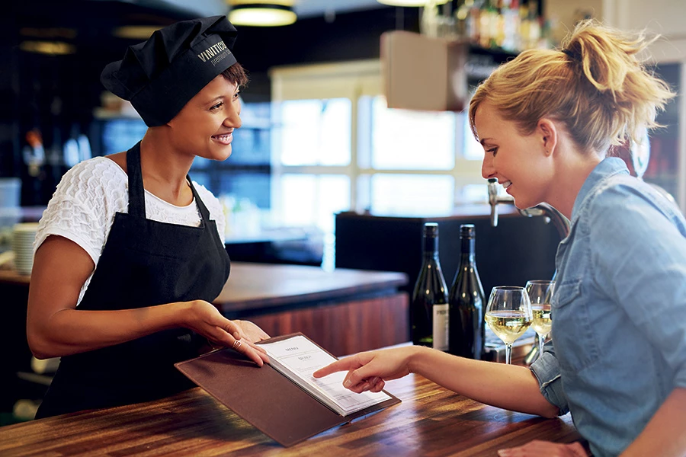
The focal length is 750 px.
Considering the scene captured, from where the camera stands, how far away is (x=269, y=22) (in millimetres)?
5289

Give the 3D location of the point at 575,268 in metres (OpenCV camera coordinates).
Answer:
(0.38, 0.07, 1.22)

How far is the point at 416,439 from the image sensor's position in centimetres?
134

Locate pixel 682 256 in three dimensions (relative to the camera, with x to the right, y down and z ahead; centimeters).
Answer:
(48, 4, 106)

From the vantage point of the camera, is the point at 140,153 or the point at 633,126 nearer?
the point at 633,126

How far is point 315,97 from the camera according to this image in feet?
27.2

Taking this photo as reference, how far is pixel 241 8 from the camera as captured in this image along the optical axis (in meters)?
5.05

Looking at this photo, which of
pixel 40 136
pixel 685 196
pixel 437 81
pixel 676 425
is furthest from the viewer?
pixel 40 136

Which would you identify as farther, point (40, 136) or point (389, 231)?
point (40, 136)

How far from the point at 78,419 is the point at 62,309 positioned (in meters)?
0.26

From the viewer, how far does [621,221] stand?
1.13 meters

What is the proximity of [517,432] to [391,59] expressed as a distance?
3010 millimetres

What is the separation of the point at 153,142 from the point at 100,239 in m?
0.29

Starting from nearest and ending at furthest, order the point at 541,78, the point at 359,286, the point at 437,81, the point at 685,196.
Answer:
the point at 541,78
the point at 359,286
the point at 437,81
the point at 685,196

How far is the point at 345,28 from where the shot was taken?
7887 millimetres

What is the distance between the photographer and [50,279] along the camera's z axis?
1.56 meters

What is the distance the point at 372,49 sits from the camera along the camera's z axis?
765cm

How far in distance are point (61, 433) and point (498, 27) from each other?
4.36m

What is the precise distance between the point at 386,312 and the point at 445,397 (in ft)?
5.79

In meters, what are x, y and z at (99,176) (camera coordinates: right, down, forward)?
(-0.55, -0.12, 1.68)

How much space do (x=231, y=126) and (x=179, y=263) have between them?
0.35 m

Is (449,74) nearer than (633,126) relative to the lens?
No

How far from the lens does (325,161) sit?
8258 millimetres
